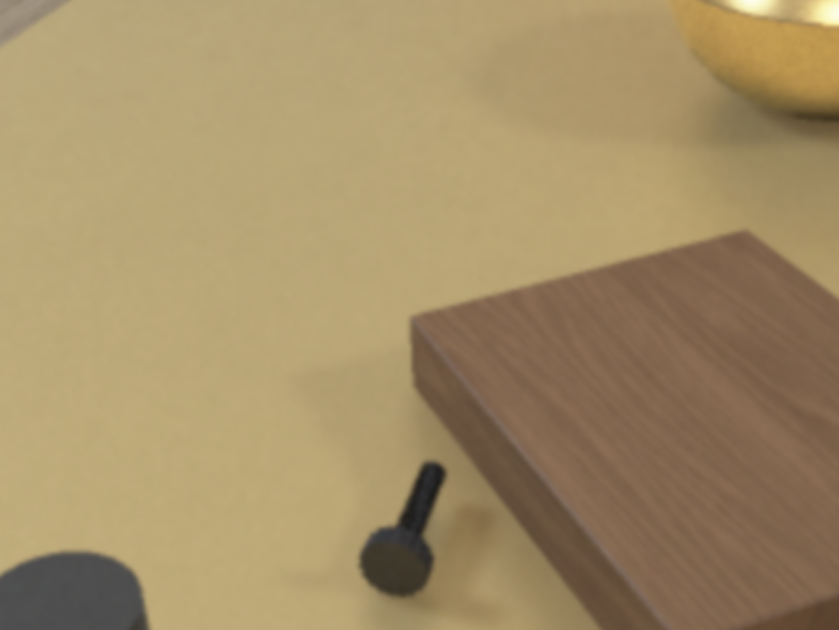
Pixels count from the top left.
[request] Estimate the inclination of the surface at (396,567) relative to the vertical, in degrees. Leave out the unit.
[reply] 0
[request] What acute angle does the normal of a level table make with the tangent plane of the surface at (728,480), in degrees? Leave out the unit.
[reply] 90
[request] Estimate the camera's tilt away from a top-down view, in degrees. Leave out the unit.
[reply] 59
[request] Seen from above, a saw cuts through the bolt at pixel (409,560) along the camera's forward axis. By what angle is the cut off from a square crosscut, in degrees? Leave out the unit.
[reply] 75
